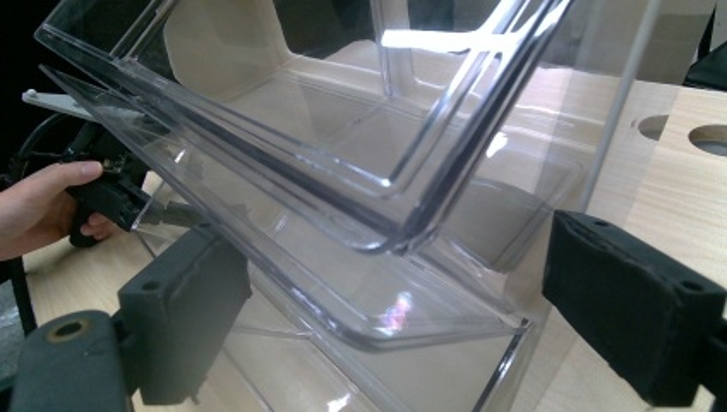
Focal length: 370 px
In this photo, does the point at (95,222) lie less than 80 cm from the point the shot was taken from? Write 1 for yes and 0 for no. 1
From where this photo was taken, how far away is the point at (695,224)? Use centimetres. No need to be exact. 27 cm
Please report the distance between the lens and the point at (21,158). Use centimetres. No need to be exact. 33 cm
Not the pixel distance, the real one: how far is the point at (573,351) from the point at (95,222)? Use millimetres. 424 mm
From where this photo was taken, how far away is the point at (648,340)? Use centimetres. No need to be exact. 7 cm
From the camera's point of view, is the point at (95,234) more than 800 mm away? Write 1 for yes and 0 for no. 0
